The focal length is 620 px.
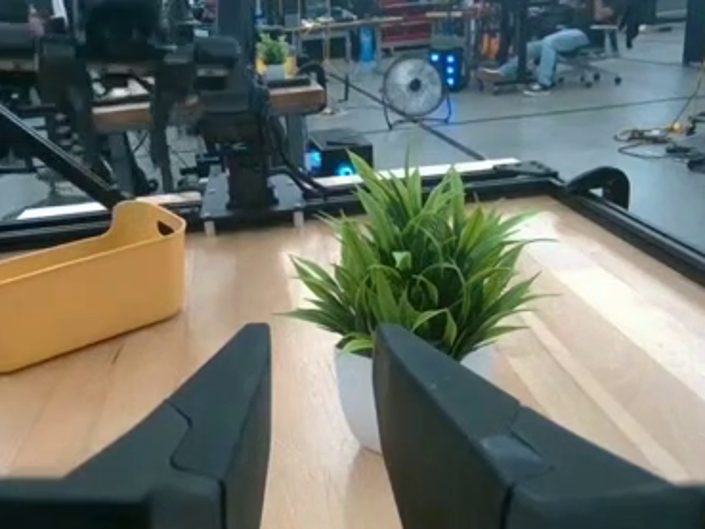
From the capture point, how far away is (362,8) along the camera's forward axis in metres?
3.619

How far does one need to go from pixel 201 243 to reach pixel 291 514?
1.409 ft

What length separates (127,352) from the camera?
0.463 meters

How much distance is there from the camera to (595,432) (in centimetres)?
36.3

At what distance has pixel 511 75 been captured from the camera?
4.013m

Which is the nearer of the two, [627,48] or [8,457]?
[8,457]

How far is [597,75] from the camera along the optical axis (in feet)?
13.721

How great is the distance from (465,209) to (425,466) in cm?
25.0

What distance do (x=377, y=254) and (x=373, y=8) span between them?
3649mm

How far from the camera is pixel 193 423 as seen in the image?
0.068 metres

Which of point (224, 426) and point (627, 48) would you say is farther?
point (627, 48)

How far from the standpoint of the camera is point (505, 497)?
64 mm

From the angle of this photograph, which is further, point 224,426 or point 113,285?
point 113,285

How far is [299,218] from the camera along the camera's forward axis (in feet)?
2.395

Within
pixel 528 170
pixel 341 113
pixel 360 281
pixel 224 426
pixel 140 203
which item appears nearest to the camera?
pixel 224 426

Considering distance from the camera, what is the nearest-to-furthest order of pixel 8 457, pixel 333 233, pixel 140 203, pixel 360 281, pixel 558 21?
pixel 360 281 → pixel 8 457 → pixel 140 203 → pixel 333 233 → pixel 558 21

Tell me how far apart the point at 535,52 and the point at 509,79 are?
22.7 centimetres

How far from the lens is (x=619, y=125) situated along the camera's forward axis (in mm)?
3432

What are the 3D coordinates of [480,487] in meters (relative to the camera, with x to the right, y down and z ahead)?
(0.013, 0.024, 0.069)

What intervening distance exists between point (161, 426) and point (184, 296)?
0.503 m

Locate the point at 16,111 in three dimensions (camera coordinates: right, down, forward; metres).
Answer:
(-0.361, -0.165, 0.624)

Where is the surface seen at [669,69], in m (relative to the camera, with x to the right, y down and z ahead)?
(1.983, -1.234, 4.206)

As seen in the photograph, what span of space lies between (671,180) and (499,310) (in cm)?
282.6
